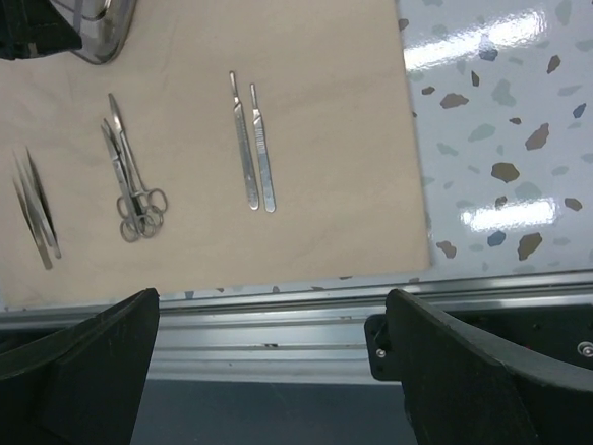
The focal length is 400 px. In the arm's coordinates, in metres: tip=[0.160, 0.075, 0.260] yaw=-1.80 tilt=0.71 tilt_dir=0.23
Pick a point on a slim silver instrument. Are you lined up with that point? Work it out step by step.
Slim silver instrument: pixel (259, 131)
Going straight down, the gripper lands at: (369, 206)
Gap right in the image ≈ -0.110 m
Gap up in the image ≈ 0.069 m
Image right, in the arm's axes = (cos(yaw), sin(yaw)) = (cos(-1.80), sin(-1.80)) = (-0.227, -0.974)
Image up, in the arm's axes = (-sin(yaw), cos(yaw)) = (0.974, -0.227)
Move = gap right × image right + gap up × image up = -0.110 × (-0.227, -0.974) + 0.069 × (0.974, -0.227) = (0.092, 0.091) m
New position = tip + move = (0.160, 0.075) + (0.092, 0.091) = (0.252, 0.166) m
Length of the move = √(0.092² + 0.091²) = 0.129 m
Lined up (within 0.02 m)? 0.129 ≥ 0.02, so no
